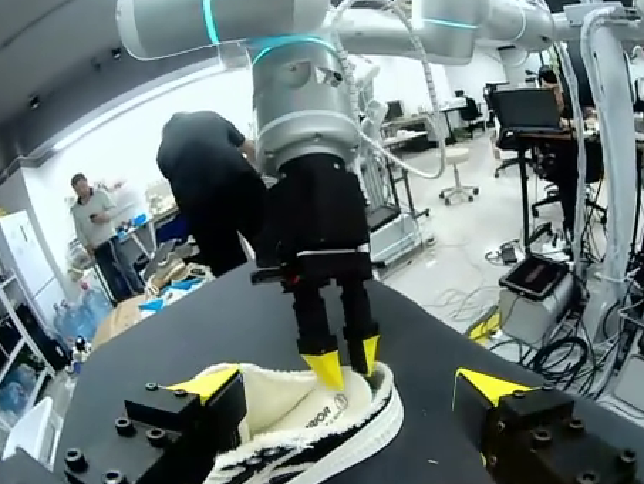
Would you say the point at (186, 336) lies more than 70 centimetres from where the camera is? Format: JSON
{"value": false}

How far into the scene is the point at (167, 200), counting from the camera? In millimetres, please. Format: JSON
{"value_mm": 4008}

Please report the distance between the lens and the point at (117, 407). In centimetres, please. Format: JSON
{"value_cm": 36.4}

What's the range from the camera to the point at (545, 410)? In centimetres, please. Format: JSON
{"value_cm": 5.5}

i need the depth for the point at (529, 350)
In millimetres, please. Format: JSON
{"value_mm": 853}

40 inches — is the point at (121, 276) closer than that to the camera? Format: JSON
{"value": false}

